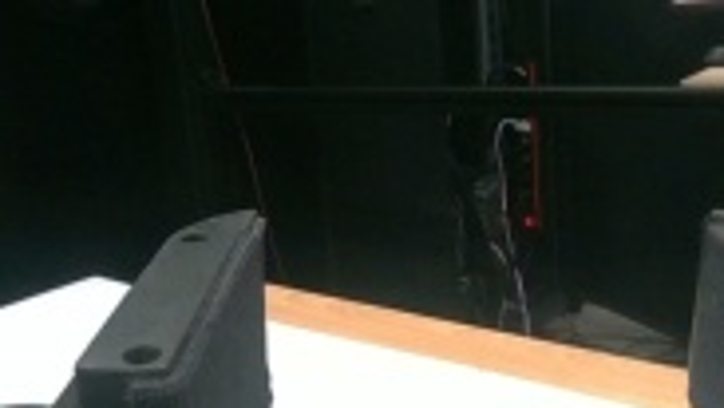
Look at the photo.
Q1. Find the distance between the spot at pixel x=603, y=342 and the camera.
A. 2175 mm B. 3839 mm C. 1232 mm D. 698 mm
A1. A.

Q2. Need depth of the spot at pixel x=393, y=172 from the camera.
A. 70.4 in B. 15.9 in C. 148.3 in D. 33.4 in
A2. A.

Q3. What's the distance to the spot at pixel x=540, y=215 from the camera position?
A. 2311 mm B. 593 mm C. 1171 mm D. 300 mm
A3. A.

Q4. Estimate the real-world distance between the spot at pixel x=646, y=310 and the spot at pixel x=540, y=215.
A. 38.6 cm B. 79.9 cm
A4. A.

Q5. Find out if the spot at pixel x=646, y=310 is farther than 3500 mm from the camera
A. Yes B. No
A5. B.

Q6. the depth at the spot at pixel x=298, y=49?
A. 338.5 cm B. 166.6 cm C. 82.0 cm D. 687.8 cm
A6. B.

